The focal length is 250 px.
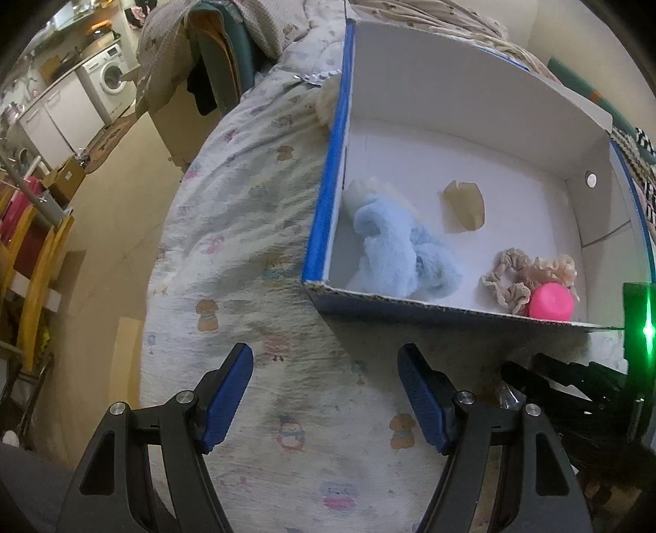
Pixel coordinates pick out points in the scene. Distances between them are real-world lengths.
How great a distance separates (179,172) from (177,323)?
42.38 inches

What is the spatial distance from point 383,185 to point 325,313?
0.106m

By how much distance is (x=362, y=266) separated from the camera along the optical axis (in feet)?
0.470

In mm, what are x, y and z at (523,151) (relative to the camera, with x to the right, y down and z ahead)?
(248, -161, 212)

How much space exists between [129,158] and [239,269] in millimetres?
1619

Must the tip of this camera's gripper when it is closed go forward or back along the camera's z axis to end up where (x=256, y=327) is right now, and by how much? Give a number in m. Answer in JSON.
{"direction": "forward", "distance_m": 0.056}

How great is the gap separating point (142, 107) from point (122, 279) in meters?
0.660

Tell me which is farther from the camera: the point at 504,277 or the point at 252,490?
the point at 504,277

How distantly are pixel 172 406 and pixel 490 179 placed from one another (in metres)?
0.318

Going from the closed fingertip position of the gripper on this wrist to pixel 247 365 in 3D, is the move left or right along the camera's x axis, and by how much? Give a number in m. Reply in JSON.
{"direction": "left", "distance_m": 0.035}

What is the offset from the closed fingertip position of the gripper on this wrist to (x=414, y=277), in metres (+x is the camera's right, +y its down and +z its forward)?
(0.053, -0.036, 0.013)

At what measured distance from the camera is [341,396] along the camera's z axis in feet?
0.546

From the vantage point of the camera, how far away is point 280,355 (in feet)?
0.586

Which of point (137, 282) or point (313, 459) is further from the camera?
point (137, 282)

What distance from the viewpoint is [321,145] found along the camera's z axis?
271 millimetres

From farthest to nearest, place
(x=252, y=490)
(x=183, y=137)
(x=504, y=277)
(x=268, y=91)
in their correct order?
(x=183, y=137)
(x=268, y=91)
(x=504, y=277)
(x=252, y=490)

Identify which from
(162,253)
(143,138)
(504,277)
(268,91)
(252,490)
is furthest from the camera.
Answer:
(143,138)

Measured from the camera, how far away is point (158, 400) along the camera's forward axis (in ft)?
0.505

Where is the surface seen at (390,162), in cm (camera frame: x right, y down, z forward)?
(6.5, -11.6, 22.6)

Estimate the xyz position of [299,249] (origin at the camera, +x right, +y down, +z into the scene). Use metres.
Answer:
(-0.022, -0.025, 0.209)

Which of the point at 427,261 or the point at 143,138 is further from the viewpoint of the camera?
the point at 143,138

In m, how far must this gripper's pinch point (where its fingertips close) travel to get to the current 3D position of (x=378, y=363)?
0.065

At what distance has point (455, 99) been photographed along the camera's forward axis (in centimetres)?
18.3

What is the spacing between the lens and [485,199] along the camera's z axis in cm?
21.4

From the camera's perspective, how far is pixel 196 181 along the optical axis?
0.247 m

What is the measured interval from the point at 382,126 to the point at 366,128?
0.74 inches

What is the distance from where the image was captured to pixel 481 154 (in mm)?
228
